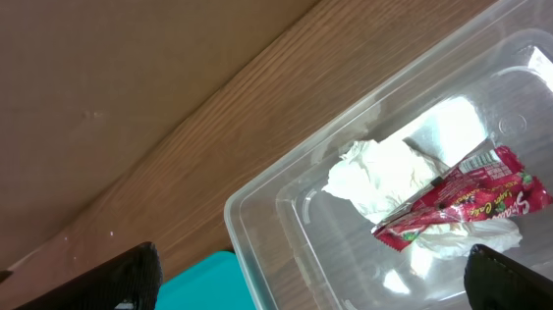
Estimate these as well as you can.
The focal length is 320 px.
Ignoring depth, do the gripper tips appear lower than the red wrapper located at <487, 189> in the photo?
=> Yes.
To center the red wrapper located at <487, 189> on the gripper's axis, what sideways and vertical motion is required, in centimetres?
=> 13.7 centimetres to the right, 6.4 centimetres down.
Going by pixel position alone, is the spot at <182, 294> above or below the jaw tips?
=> Below.
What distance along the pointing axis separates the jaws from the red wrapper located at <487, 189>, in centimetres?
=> Approximately 14.0 centimetres.
